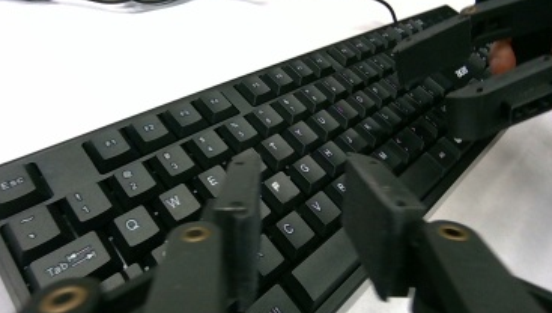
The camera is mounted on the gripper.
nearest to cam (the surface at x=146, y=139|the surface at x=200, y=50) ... the surface at x=146, y=139
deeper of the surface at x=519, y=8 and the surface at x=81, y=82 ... the surface at x=81, y=82
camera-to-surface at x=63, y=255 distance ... 114 millimetres
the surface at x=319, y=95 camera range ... 201 millimetres
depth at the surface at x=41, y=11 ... 223 millimetres
